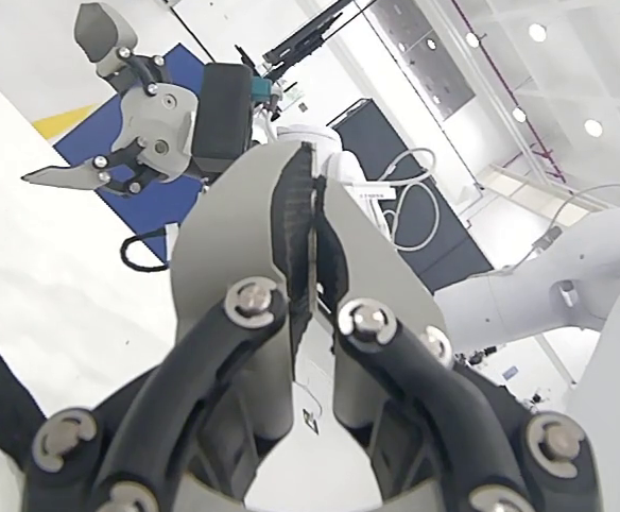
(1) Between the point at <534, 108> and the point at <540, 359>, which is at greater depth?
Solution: The point at <534, 108>
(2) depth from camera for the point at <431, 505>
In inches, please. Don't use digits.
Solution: Three inches
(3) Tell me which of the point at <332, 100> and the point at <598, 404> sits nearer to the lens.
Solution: The point at <598, 404>
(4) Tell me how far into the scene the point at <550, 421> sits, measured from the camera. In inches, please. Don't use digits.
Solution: Three inches
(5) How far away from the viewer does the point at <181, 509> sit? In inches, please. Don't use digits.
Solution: Three inches
